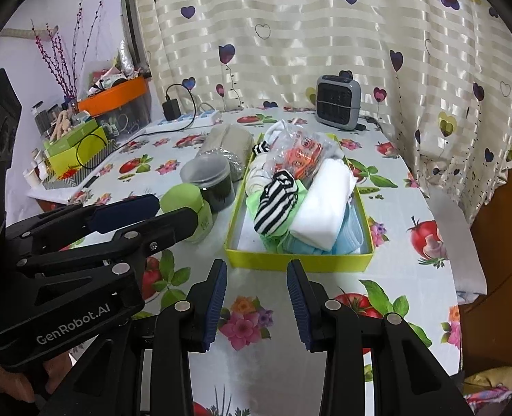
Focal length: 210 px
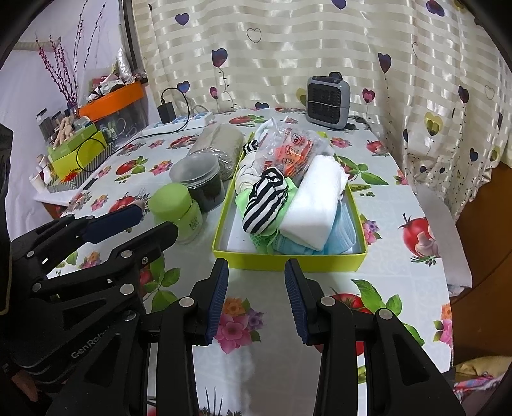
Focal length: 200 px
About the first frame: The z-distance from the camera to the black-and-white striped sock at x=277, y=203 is 0.212 metres.
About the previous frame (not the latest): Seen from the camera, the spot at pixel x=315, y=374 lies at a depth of 0.131 metres.
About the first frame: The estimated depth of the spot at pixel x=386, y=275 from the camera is 0.189 metres.
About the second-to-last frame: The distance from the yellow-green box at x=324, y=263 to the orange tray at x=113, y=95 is 0.754 metres.
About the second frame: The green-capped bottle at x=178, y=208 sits 0.198 metres from the camera.
